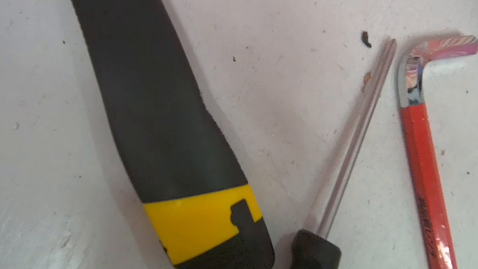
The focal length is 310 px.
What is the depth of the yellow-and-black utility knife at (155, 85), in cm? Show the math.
Physical size ≈ 3.4 cm
Opposite edges: (105, 110), (191, 69)
Size in the image = √((191 - 105)² + (110 - 69)²) = 95 px
Distance from the camera = focal length · physical size / size in the image = 310 · 3.4 / 95 = 11.1 cm
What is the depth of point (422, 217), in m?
0.16
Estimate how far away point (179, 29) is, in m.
0.14
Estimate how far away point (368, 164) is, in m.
0.15
